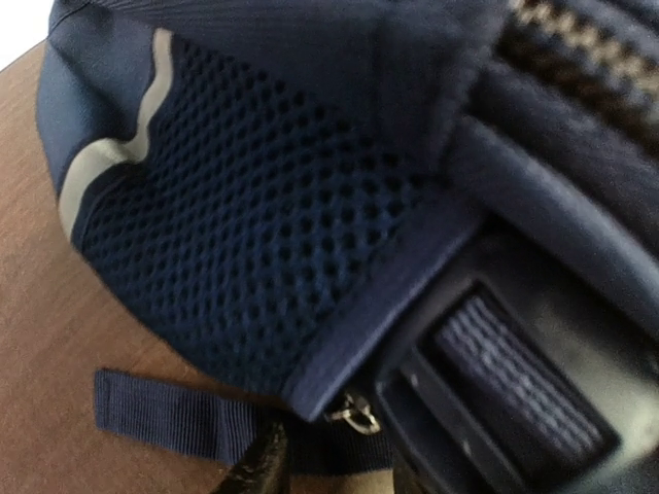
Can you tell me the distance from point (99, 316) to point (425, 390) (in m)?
0.138

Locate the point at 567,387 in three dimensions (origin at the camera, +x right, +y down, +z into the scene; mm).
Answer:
(29, 16, 35)

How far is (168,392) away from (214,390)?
1.8 cm

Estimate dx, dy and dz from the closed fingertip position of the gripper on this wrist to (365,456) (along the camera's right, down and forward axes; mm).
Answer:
(8, 18, 16)

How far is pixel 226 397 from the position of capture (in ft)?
0.378

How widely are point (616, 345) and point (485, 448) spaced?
22 mm

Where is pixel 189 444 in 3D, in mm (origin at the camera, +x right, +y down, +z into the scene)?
(-55, 69, 107)

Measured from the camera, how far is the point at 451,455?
0.043 meters

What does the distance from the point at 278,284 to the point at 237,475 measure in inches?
1.74

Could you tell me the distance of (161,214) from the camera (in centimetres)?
6.3

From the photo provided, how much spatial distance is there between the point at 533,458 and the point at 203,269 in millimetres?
60

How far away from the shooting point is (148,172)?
0.066 m

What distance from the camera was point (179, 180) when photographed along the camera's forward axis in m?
0.062

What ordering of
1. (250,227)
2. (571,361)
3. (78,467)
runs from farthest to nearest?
(78,467), (250,227), (571,361)

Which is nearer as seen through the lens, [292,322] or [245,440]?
[292,322]

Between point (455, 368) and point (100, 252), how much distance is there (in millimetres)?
71

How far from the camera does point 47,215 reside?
13.6 cm

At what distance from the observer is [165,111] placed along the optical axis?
0.063m

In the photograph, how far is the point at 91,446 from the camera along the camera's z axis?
0.330 feet

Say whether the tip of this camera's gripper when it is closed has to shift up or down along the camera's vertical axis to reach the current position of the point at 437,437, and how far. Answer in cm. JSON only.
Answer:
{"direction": "up", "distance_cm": 2.7}

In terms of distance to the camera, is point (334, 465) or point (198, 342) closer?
point (198, 342)

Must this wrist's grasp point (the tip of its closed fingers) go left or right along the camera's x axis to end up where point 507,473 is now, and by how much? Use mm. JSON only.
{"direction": "right", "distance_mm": 22}

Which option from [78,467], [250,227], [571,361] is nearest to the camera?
[571,361]

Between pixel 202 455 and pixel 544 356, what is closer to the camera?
pixel 544 356

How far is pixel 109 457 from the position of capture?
0.329 ft

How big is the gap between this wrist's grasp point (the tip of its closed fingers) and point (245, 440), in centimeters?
3.9

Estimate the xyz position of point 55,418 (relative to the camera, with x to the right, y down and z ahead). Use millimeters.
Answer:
(-120, 68, 102)
